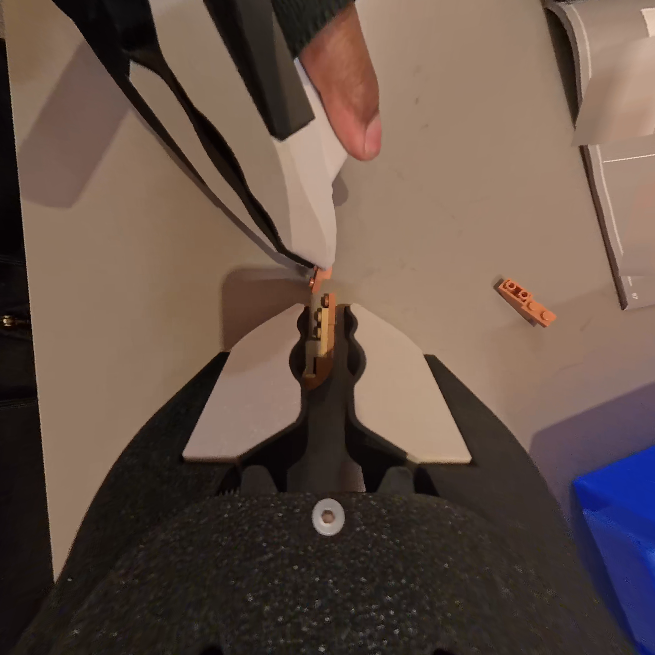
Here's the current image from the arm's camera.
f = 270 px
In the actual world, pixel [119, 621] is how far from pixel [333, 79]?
Measured in 3D, the distance from pixel [119, 621] to pixel [333, 79] is 128 mm.
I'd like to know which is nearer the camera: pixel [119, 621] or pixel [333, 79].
Between pixel [333, 79] and pixel [119, 621], the nearer to the camera turns out to be pixel [119, 621].
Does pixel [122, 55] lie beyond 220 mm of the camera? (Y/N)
N.
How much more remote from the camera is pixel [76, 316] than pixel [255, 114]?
Seen from the camera, pixel [76, 316] lies further off than pixel [255, 114] by about 74 mm.
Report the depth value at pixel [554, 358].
Pixel [554, 358] appears at a camera distance of 156 mm.
